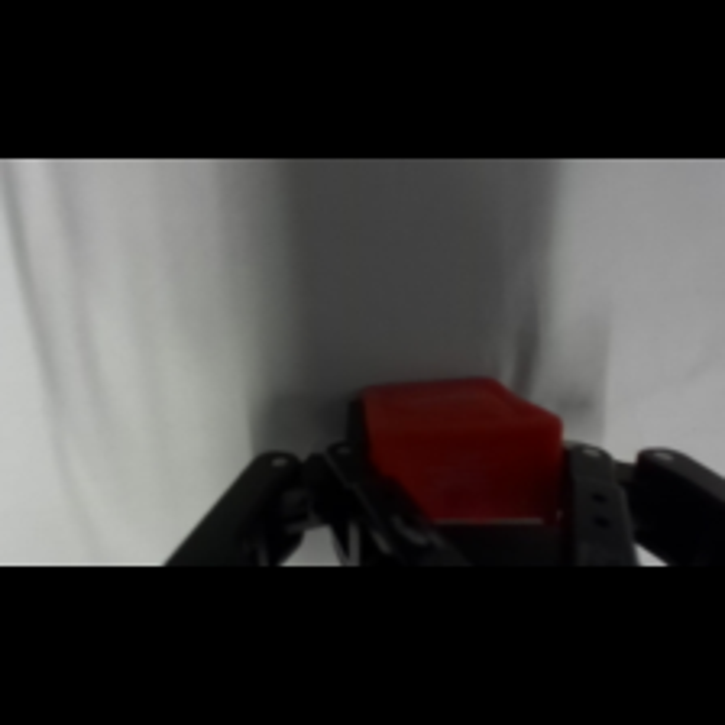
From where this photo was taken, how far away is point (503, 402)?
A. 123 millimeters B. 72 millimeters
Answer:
A. 123 millimeters
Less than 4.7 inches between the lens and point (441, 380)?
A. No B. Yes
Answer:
A. No
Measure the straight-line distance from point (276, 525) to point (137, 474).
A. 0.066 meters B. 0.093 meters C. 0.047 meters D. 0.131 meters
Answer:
B. 0.093 meters
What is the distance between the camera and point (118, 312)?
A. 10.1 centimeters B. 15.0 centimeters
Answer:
B. 15.0 centimeters
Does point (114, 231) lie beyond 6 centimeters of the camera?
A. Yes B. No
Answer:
A. Yes
